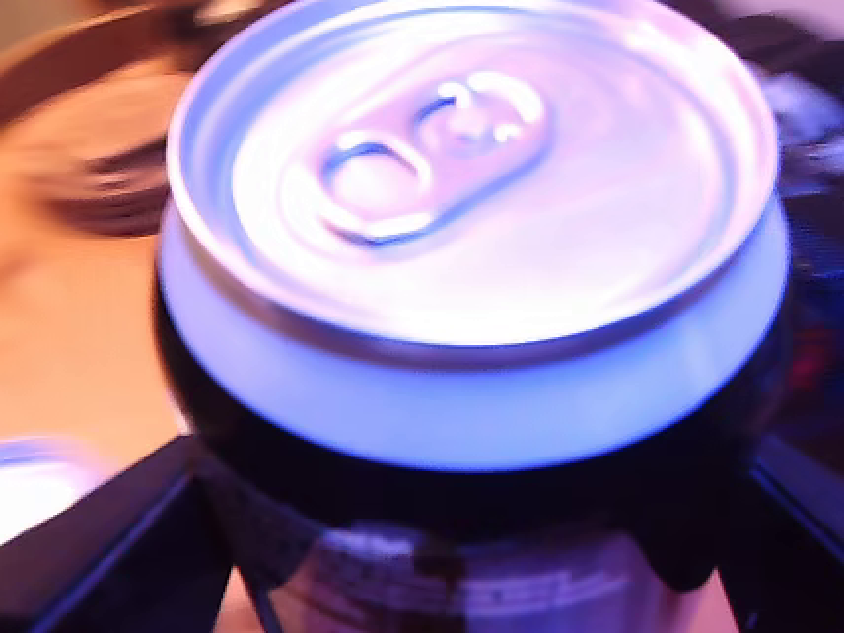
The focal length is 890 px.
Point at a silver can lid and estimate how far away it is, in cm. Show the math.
Position in the image: (456, 156)
Opposite edges: (168, 156), (775, 156)
Size in the image = 775 − 168 = 607 px
True size ≈ 5.8 cm
Depth = focal length × true size ÷ size in the image = 890 × 5.8 ÷ 607 = 8.5 cm
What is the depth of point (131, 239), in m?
0.666
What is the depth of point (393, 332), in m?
0.072
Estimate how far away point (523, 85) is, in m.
0.095
